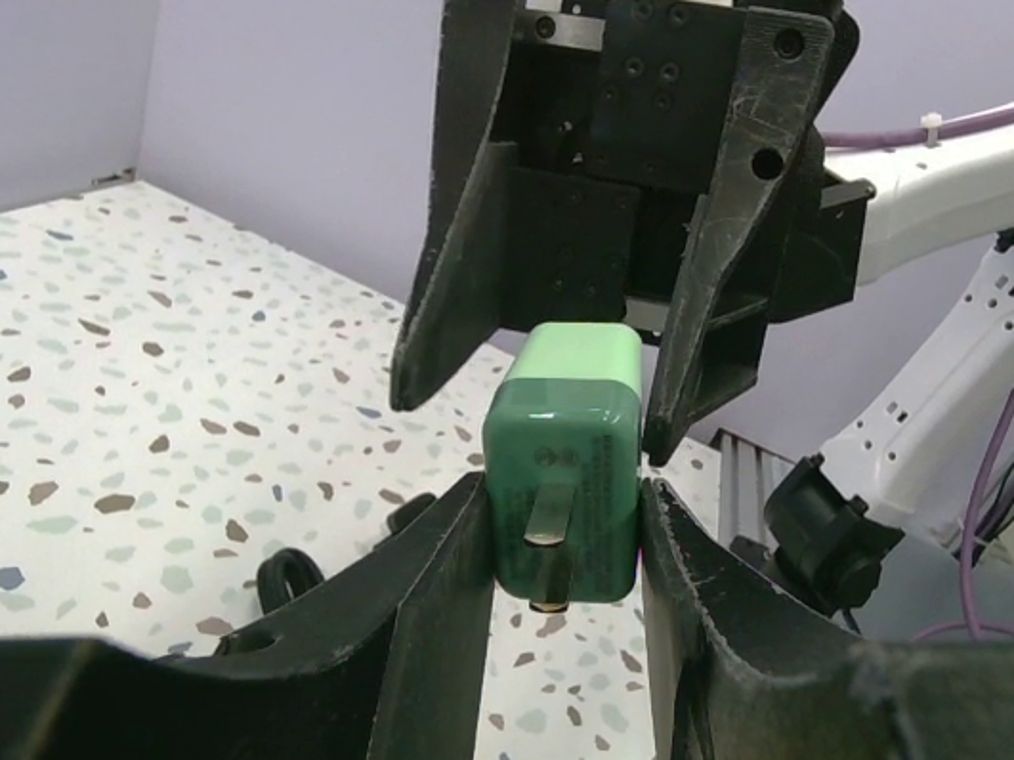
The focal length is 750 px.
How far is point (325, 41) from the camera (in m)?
0.761
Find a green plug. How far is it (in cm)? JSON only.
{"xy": [564, 422], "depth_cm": 12.4}
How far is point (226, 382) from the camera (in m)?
0.585
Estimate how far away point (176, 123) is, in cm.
81.9
